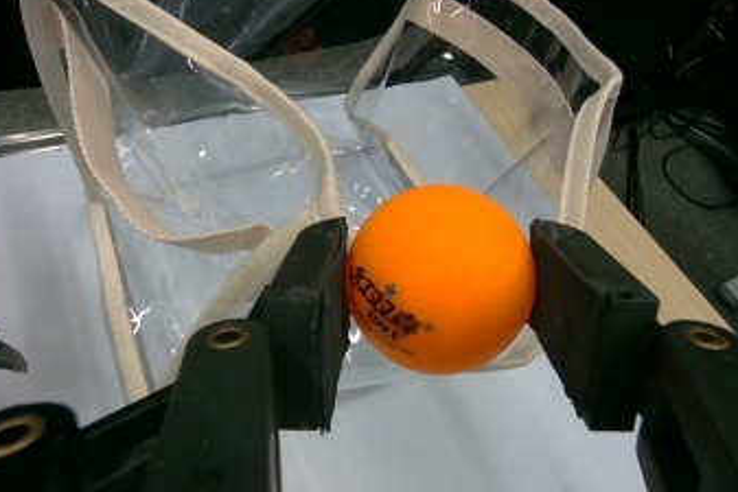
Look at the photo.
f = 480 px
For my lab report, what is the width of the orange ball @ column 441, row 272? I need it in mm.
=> Approx. 32 mm.
